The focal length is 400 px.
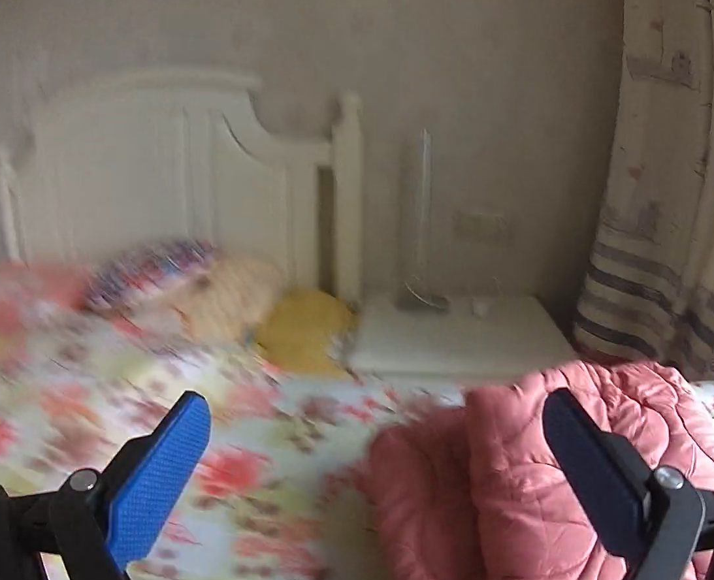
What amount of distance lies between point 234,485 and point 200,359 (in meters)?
0.191

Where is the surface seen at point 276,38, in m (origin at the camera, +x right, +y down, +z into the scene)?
(-0.240, -0.721, 0.983)

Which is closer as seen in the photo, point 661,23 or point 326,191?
point 661,23

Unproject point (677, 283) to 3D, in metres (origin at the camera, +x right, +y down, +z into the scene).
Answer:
(0.664, -0.010, 0.643)

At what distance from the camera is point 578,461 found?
0.269 feet

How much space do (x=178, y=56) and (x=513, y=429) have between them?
132.3cm

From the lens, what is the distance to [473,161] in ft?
3.416

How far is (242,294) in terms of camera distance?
3.220 feet

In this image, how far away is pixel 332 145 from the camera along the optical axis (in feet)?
3.350

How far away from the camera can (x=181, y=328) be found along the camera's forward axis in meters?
0.809

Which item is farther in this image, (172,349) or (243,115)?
(243,115)

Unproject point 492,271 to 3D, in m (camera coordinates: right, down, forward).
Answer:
(0.398, -0.054, 1.143)

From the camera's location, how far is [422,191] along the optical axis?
1.043 meters

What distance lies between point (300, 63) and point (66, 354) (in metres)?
0.950

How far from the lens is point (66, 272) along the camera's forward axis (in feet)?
3.790

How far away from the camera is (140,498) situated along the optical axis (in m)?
0.070

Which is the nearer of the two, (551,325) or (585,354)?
(585,354)

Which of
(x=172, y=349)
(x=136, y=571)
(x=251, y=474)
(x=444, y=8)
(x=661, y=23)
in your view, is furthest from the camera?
(x=444, y=8)

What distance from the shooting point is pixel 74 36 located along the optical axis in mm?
1023

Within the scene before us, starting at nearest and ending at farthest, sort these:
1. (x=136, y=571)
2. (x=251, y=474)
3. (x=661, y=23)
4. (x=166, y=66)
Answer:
(x=136, y=571)
(x=251, y=474)
(x=661, y=23)
(x=166, y=66)

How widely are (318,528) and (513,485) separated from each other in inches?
7.28

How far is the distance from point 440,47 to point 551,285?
2.535 feet

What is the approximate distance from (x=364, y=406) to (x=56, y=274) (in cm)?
127.3
